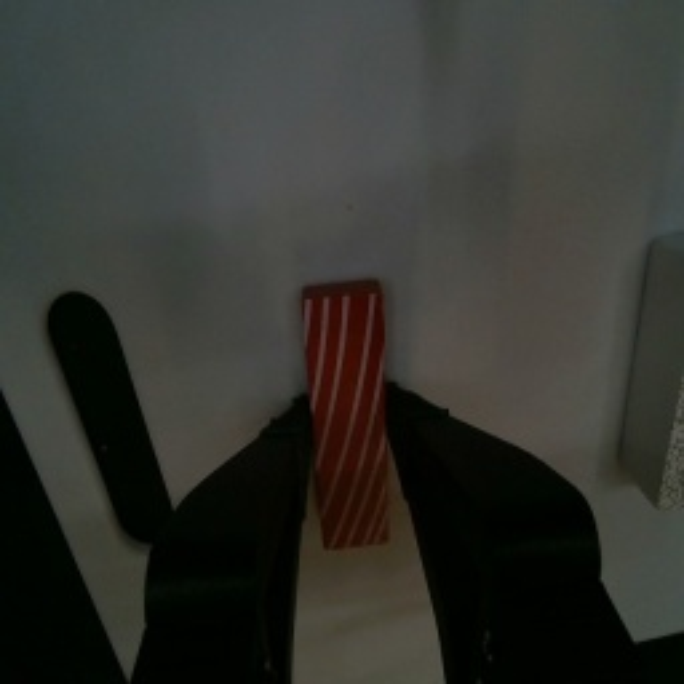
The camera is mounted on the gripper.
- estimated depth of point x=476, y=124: 4.4 in
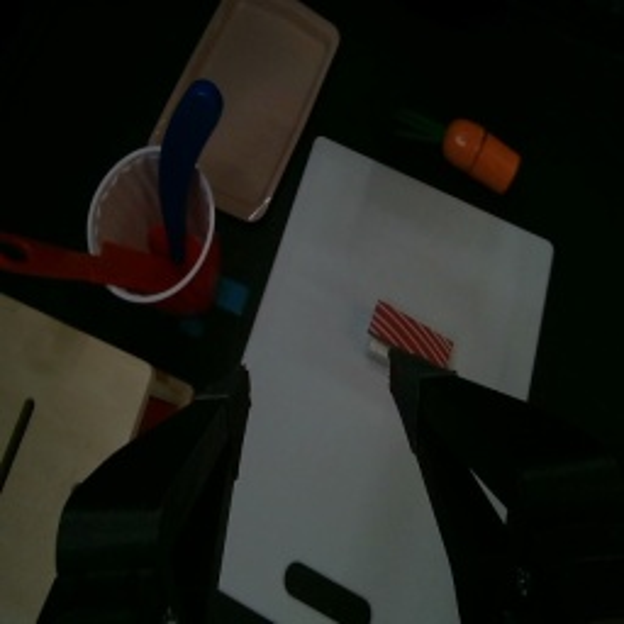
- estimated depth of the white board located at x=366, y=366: 14.0 in
